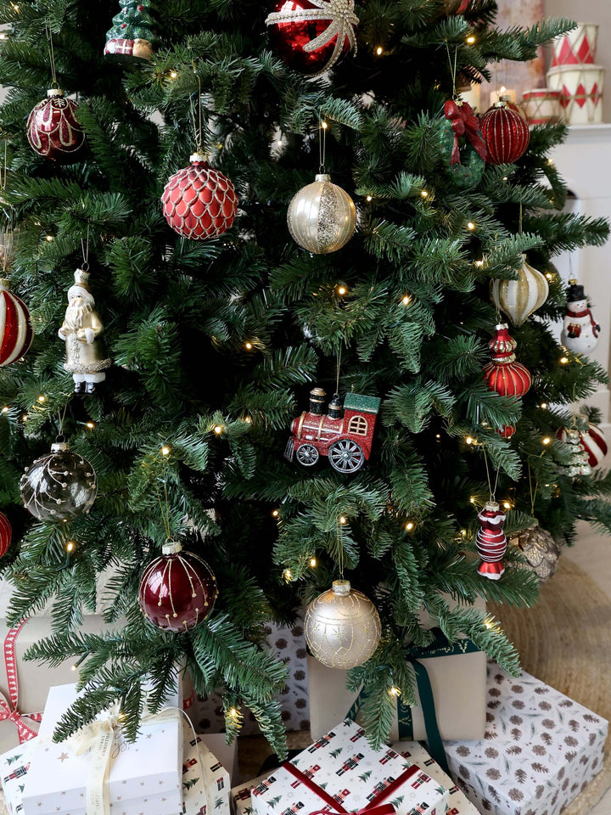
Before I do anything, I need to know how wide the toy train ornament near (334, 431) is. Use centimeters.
9.6
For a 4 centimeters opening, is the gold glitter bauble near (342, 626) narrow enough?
no
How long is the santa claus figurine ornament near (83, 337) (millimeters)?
118
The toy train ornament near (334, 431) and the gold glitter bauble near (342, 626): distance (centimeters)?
20.8
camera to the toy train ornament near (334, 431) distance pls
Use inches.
39.5
